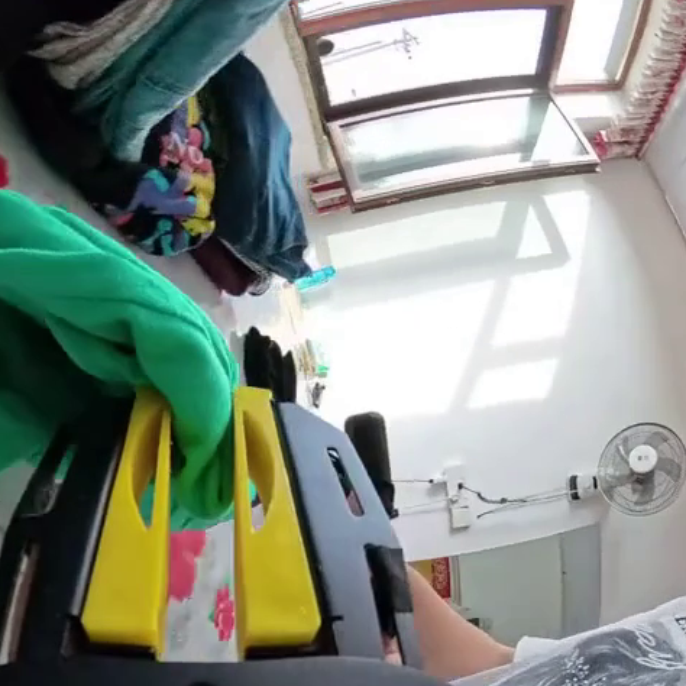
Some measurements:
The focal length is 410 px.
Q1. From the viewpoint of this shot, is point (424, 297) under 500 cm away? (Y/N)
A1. Y

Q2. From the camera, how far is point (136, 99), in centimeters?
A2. 28.0 cm

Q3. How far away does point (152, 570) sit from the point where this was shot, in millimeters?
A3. 59 mm

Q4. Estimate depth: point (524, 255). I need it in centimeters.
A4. 242.9 cm

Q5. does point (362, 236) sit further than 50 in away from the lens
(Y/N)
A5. Y

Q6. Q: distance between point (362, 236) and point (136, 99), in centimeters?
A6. 231.8 cm

